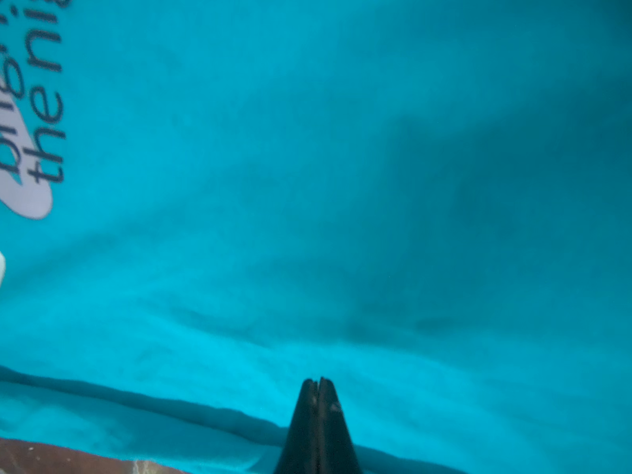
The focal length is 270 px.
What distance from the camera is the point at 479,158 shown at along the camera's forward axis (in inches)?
3.61

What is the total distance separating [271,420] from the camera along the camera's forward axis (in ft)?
0.423

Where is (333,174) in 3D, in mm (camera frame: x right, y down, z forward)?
(6, -21, 97)

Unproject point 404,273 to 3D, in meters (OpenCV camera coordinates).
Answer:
(0.035, 0.014, 0.106)

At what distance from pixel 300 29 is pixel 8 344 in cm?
18.9

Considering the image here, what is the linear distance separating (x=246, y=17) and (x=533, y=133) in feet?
0.331

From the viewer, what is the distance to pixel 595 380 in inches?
4.20

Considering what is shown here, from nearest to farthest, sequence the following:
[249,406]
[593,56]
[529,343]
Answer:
[593,56]
[529,343]
[249,406]

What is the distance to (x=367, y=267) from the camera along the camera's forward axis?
4.06 inches

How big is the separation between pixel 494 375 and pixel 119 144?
0.174 metres

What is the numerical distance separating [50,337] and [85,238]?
5.3 cm

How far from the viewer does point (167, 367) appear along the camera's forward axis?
4.88 inches

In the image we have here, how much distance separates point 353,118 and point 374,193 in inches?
1.01

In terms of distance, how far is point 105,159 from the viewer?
0.339 feet

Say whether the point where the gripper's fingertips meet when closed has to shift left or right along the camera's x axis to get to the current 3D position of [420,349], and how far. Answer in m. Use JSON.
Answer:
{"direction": "right", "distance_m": 0.046}

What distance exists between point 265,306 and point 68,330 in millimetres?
95

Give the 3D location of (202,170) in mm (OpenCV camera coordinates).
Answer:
(-43, -24, 101)

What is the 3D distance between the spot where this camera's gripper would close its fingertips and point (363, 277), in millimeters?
42

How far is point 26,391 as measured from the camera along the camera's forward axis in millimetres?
133

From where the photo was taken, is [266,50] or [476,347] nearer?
[266,50]

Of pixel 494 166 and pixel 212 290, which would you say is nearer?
pixel 494 166

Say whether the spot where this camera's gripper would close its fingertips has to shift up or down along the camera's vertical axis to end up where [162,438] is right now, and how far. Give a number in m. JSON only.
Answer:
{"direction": "down", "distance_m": 0.040}

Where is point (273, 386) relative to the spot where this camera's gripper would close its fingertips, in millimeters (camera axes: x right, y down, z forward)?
(-18, 14, 29)

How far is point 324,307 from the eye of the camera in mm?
110

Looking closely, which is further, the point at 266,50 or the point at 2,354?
the point at 2,354

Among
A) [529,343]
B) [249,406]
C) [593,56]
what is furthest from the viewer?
[249,406]

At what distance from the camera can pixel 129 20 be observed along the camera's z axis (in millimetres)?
90
